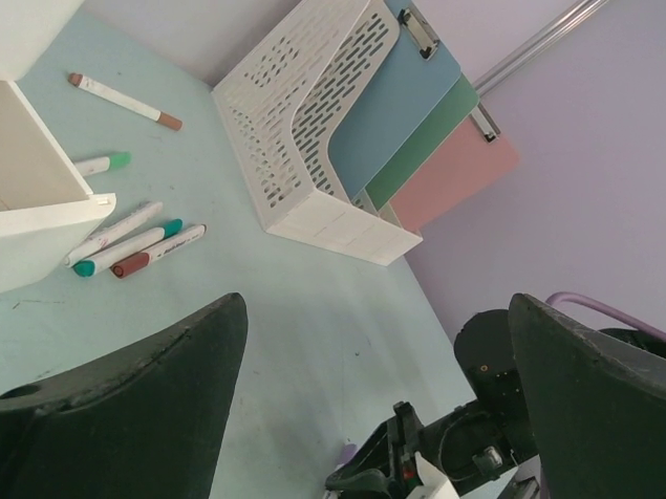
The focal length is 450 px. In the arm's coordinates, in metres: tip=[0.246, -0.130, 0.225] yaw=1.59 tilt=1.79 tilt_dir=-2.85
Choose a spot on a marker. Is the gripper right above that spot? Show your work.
Marker: pixel (87, 267)
Going straight down, the gripper lands: below the picture
Offset right in the picture ≈ -0.071 m
Offset up in the picture ≈ 0.152 m
Picture right, in the arm's axes = (cos(yaw), sin(yaw)) = (cos(1.59), sin(1.59)) = (-0.019, 1.000)
Picture up, in the arm's axes = (-sin(yaw), cos(yaw)) = (-1.000, -0.019)
Move = offset right × picture right + offset up × picture up = -0.071 × (-0.019, 1.000) + 0.152 × (-1.000, -0.019) = (-0.151, -0.074) m
New position = tip + move = (0.246, -0.130) + (-0.151, -0.074) = (0.095, -0.204) m
Length of the move = √((-0.151)² + (-0.074)²) = 0.168 m
Lined up (within 0.02 m)? 0.168 ≥ 0.02, so no
